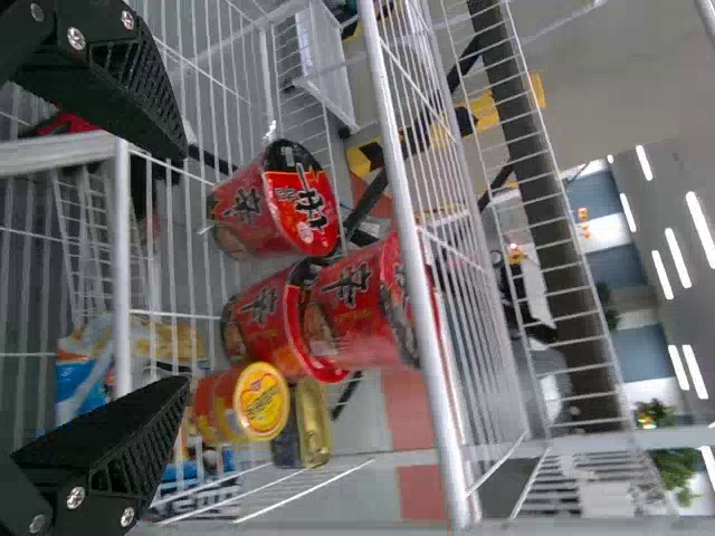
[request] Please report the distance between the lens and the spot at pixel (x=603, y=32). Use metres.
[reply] 1.453 metres
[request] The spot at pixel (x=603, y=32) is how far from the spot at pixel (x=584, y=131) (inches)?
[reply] 16.8 inches
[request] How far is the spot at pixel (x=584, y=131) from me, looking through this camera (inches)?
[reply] 70.8 inches
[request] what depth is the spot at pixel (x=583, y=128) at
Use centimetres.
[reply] 177.9 centimetres
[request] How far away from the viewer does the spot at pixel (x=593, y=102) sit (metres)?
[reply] 1.619 metres
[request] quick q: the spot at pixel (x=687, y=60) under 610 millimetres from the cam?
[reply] no
